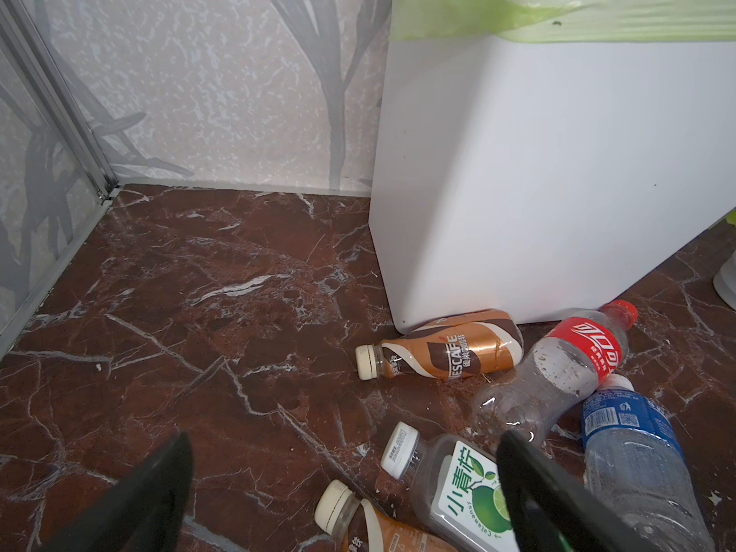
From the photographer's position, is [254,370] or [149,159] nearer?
[254,370]

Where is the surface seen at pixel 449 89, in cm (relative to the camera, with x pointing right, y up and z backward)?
(5.0, 10.9, -19.8)

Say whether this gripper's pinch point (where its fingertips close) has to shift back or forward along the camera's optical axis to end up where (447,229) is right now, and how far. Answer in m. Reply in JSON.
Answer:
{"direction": "forward", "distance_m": 0.146}

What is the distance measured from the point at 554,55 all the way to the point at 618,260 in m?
0.234

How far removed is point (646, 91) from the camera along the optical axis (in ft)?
0.591

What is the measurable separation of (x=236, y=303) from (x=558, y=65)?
13.88 inches

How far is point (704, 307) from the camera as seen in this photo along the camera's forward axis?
46.3 centimetres

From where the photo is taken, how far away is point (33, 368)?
11.42 inches

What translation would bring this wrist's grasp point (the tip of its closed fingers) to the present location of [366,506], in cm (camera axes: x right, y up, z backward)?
(0.6, -11.4, -14.4)

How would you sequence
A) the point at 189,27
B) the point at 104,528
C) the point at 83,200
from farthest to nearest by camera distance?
1. the point at 83,200
2. the point at 189,27
3. the point at 104,528

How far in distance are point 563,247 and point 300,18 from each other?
1.262 feet

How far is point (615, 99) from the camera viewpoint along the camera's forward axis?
0.181 meters

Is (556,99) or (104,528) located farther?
(556,99)

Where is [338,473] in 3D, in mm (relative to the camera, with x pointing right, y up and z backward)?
(-27, -166, -278)

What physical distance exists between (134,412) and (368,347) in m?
0.234

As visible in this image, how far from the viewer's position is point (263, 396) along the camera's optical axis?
0.307 m

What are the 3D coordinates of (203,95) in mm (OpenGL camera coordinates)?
(-238, 242, -427)

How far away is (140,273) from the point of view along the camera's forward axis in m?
0.375

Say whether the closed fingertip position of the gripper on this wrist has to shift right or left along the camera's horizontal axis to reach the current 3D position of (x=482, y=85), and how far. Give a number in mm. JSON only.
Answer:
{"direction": "right", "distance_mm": 68}

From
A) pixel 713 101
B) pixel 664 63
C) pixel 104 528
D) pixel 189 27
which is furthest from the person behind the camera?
pixel 189 27

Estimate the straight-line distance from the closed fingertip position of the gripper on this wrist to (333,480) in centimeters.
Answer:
21.7

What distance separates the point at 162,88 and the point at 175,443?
1.638 ft

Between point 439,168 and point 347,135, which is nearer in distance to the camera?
point 439,168

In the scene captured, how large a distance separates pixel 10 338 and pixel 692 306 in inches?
33.25

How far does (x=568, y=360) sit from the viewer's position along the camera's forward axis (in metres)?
0.310

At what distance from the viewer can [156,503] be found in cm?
7.4

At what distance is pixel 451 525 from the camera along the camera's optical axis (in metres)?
0.235
